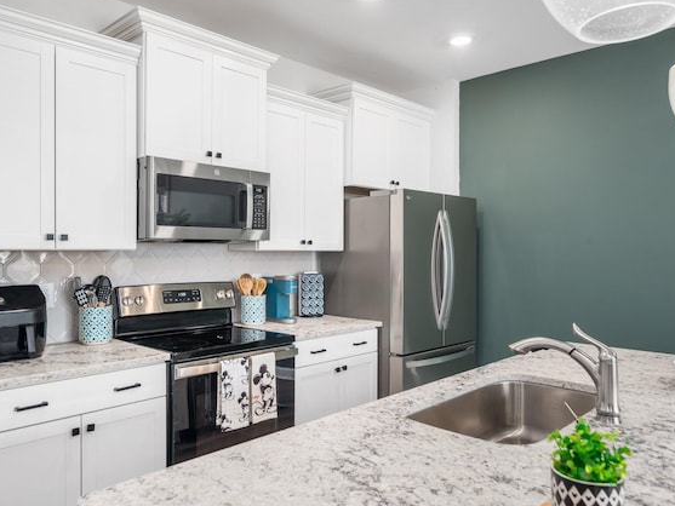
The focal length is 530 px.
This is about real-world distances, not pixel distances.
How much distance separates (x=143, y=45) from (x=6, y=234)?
1077 mm

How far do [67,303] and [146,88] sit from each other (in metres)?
1.10

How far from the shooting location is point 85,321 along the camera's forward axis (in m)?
2.45

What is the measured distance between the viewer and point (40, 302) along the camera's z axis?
7.06 feet

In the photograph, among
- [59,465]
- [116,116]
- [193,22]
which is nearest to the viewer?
[59,465]

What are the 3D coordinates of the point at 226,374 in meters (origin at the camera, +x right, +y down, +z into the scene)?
(-0.51, 0.56, 2.43)

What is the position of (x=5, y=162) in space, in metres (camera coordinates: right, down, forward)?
(-1.33, -0.36, 2.09)

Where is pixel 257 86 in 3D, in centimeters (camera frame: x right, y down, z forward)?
(-45, -94, 301)

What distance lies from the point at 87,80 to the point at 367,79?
7.92 feet

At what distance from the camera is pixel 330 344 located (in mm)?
3056

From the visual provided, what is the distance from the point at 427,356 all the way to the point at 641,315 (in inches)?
53.2

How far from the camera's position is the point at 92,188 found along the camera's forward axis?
2352 mm

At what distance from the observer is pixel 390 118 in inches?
154

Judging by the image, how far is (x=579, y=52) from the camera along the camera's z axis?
144 inches

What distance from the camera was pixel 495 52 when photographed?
11.9ft

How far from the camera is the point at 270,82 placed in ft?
12.0

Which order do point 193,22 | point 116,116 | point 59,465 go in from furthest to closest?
point 193,22 > point 116,116 > point 59,465

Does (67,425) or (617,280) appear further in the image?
(617,280)

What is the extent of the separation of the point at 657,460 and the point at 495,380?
2.42 ft

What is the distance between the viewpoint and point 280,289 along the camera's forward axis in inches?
133

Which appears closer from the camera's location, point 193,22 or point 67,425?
point 67,425

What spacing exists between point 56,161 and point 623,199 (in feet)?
10.8
